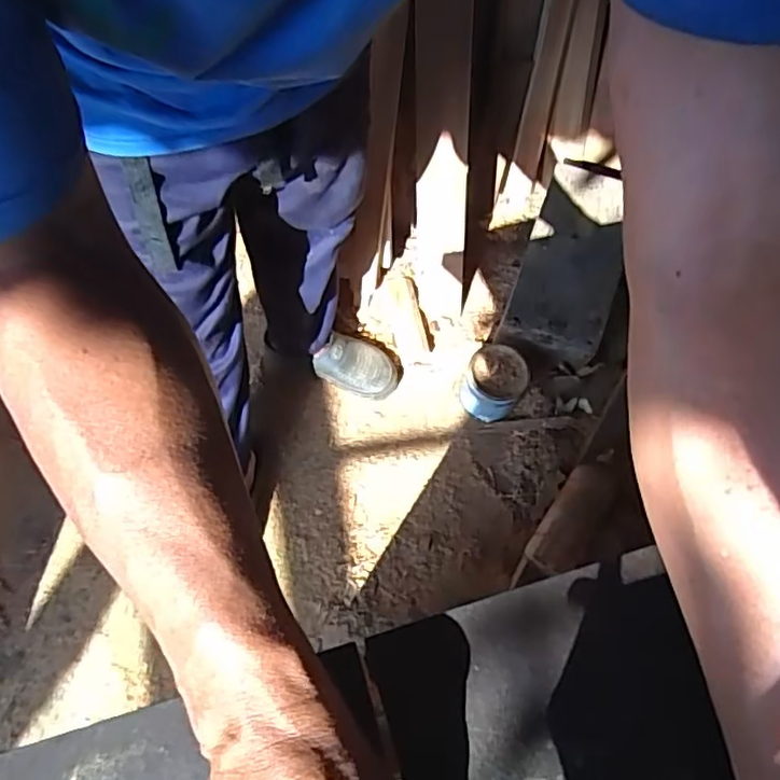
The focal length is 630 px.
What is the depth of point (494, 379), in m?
1.14
